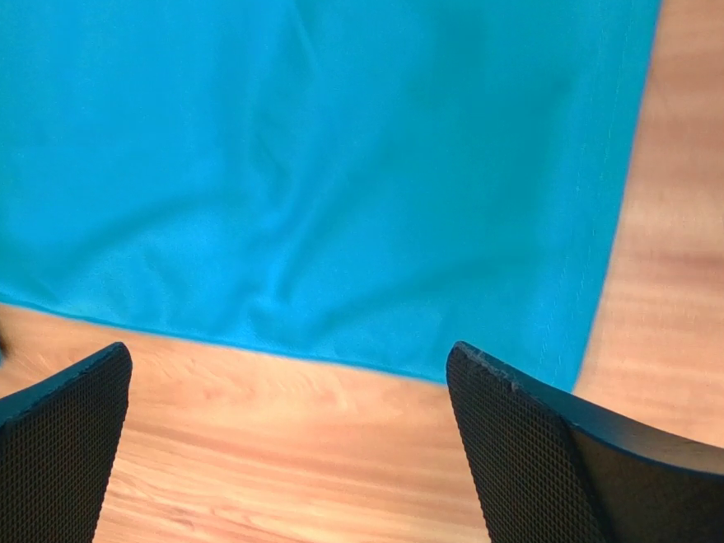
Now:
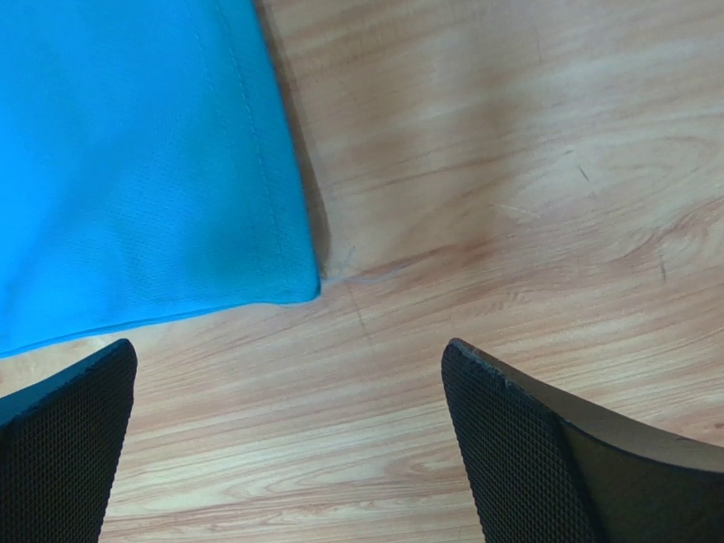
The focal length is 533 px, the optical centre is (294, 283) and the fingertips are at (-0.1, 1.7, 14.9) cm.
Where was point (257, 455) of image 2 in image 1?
[406, 525]
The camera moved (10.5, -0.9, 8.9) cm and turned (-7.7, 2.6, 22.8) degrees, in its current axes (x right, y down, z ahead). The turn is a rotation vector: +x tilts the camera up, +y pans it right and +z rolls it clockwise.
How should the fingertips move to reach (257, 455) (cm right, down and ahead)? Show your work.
Match in image 1: (406, 525)
Lens distortion: small
Without the rotation = (406, 525) rotated by (7.7, -2.6, -22.8) degrees = (444, 390)
Shift in x = 444 - 257 = 187 px
Pixels from centre = 444 - 294 = 150 px
Depth = (focal length × move right - pixels from centre × move ahead) / shift = (533 × 10.5 - 150 × 8.9) / 187 = (5596.5 - 1335) / 187 = 4261.5 / 187 = 22.8 cm
Right of the camera = (x - centre x) × depth / focal length = (257 - 294) × 22.8 / 533 = -1.6 cm
Down from the camera = (y - centre y) × depth / focal length = (455 - 283) × 22.8 / 533 = 7.4 cm
From the fingertips = (right, down, depth) - fingertips = (-1.6, 7.4, 22.8) - (-0.1, 1.7, 14.9) = (-1.5, 5.7, 7.9) cm
Between the fingers? no
